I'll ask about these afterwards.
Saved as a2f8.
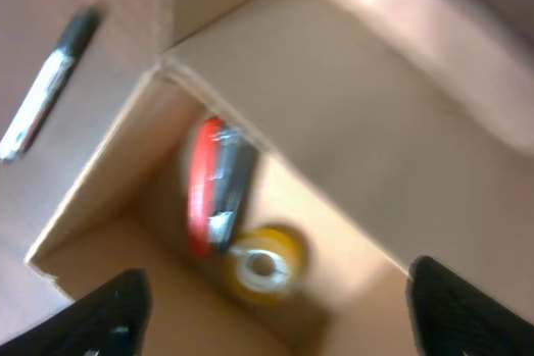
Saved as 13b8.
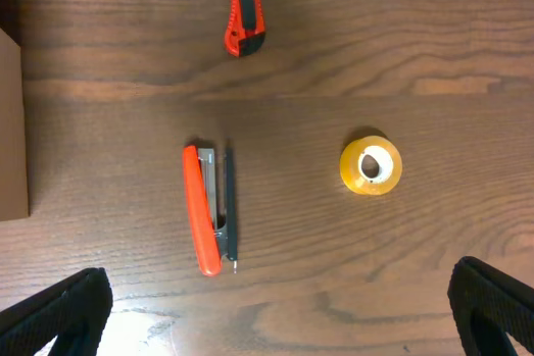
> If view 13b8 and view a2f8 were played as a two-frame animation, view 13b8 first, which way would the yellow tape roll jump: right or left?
left
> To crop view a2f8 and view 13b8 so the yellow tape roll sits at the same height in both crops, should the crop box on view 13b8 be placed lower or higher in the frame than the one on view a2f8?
higher
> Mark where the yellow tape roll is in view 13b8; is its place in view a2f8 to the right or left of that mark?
left
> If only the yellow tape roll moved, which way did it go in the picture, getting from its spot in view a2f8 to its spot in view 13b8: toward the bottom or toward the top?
toward the top
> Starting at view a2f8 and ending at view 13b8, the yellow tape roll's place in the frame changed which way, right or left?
right
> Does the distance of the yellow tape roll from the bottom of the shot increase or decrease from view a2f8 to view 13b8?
increase
